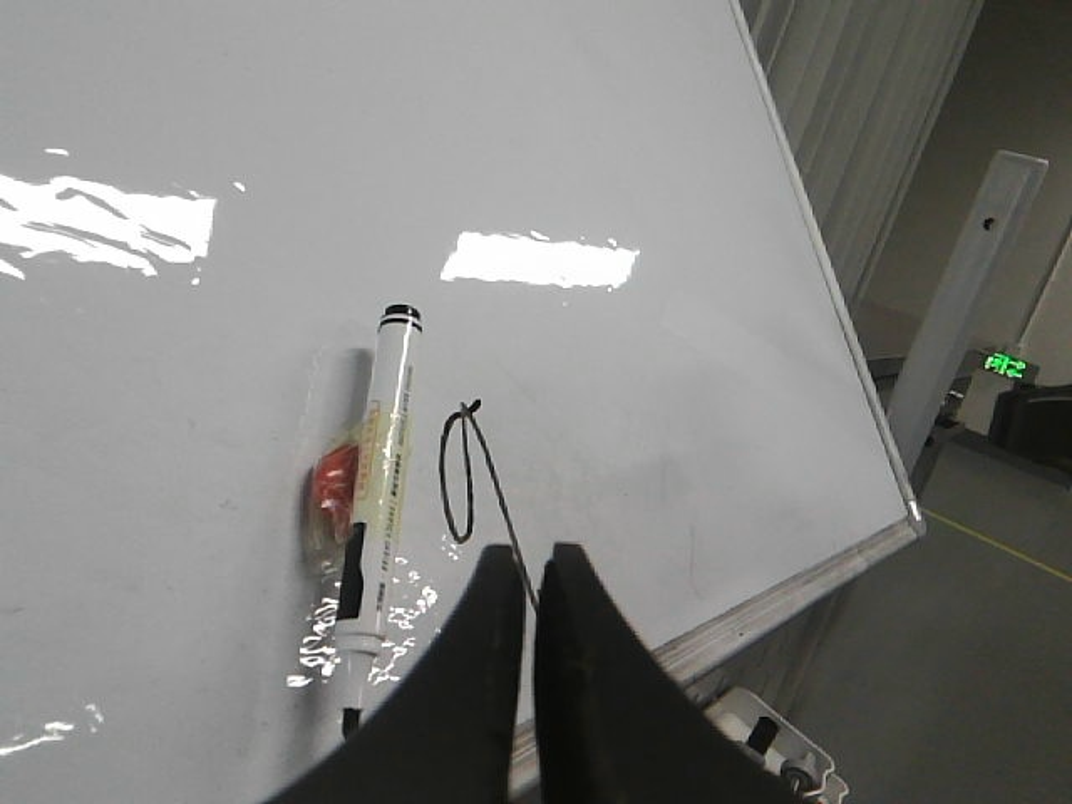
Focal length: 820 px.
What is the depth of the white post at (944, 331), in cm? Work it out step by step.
True size ≈ 24.8 cm
Edge pixels: (896, 439), (1024, 155)
Size in pixels = √((1024 - 896)² + (439 - 155)²) = 312 px
Distance = focal length × true size / size in pixels = 820 × 24.8 / 312 = 65.2 cm
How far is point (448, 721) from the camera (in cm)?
7.3
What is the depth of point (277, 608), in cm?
24.4
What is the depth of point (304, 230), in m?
0.295
